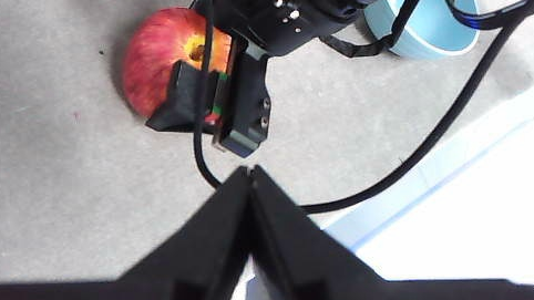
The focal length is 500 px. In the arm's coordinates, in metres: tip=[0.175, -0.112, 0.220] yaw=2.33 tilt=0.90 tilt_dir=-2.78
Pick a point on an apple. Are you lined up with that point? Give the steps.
Apple: at (168, 61)
Going straight down, the gripper lands at: (92, 276)
Offset right in the picture ≈ 0.024 m
Offset up in the picture ≈ 0.125 m
Picture right, in the arm's axes = (cos(yaw), sin(yaw)) = (cos(2.33), sin(2.33)) = (-0.688, 0.725)
Picture up, in the arm's axes = (-sin(yaw), cos(yaw)) = (-0.725, -0.688)
Move = offset right * picture right + offset up * picture up = 0.024 * (-0.688, 0.725) + 0.125 * (-0.725, -0.688) = (-0.107, -0.069) m
Goal = tip + move = (0.175, -0.112) + (-0.107, -0.069) = (0.068, -0.181) m
Distance to move = sqrt((-0.107)^2 + (-0.069)^2) = 0.127 m
Lined up (within 0.02 m)? 0.127 >= 0.02, so no
